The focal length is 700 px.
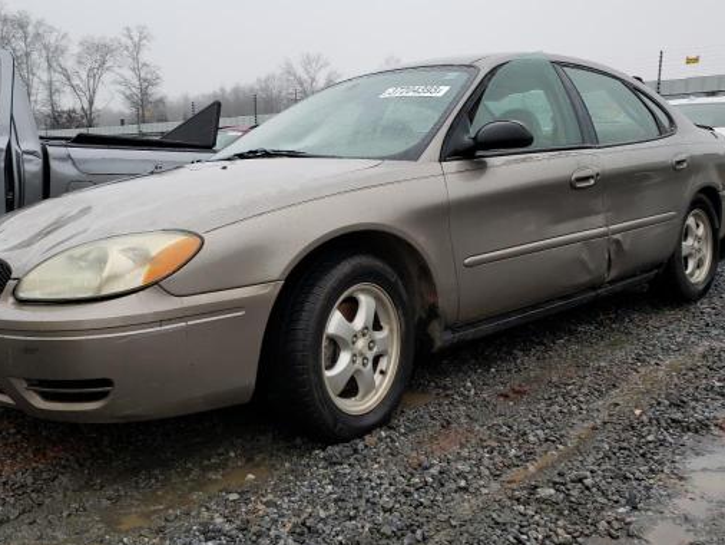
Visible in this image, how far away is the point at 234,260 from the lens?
217cm

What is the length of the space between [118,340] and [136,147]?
2.99 m

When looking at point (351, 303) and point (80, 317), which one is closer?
point (80, 317)

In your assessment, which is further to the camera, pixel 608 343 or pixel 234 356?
pixel 608 343

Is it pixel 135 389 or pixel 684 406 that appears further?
pixel 684 406

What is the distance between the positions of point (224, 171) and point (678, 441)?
6.48 feet

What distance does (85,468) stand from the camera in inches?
92.4

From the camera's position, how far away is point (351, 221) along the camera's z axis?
245cm

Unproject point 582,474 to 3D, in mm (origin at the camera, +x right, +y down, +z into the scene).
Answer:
(709, 650, 2299)

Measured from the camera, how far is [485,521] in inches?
80.2

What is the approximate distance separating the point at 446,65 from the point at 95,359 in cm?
218

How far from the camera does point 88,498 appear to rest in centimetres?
217

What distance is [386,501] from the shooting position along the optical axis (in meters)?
2.13

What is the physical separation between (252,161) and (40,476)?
4.77 ft

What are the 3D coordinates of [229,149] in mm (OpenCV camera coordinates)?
(-651, -601, 3405)

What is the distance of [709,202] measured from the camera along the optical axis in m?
4.45

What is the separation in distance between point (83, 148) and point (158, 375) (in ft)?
9.25

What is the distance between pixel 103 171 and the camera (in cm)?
433

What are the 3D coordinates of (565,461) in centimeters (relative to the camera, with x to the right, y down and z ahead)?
(68, 64, 241)

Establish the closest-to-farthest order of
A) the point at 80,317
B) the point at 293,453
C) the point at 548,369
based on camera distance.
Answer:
the point at 80,317 < the point at 293,453 < the point at 548,369

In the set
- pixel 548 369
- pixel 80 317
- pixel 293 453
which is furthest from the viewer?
pixel 548 369

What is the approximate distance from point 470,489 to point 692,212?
2.87 metres

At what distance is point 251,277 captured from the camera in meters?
2.20
